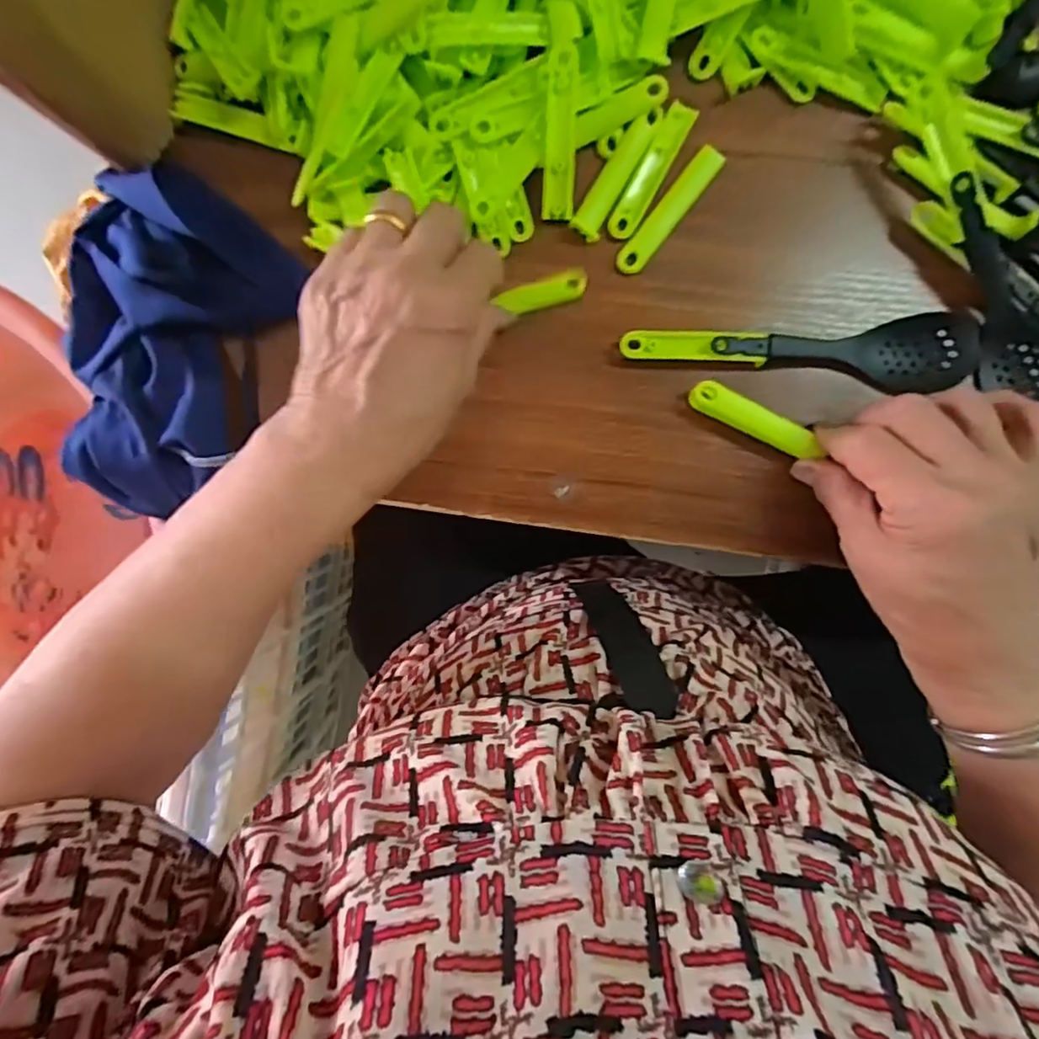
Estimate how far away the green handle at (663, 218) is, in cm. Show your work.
Edges: (717, 150), (621, 273)
Physical size across the line of sight ~ 8.5 cm
Size in the image = sqrt((717 - 621)**2 + (273 - 150)**2) = 156 px
Focal length ~ 580 px
Distance = focal length * physical size / size in the image = 580 * 8.5 / 156 = 31.6 cm
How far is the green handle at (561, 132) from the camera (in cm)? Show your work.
Edges: (564, 44), (557, 222)
Physical size across the line of sight ~ 9.1 cm
Size in the image = sqrt((564 - 557)**2 + (222 - 44)**2) = 178 px
Distance = focal length * physical size / size in the image = 580 * 9.1 / 178 = 29.7 cm
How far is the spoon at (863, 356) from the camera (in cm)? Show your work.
Edges: (624, 359), (978, 335)
Physical size across the line of sight ~ 18.9 cm
Size in the image = sqrt((978 - 624)**2 + (359 - 335)**2) = 355 px
Distance = focal length * physical size / size in the image = 580 * 18.9 / 355 = 30.9 cm
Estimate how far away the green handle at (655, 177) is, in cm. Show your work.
Edges: (685, 105), (616, 239)
Physical size across the line of sight ~ 8.1 cm
Size in the image = sqrt((685 - 616)**2 + (239 - 105)**2) = 151 px
Distance = focal length * physical size / size in the image = 580 * 8.1 / 151 = 31.1 cm
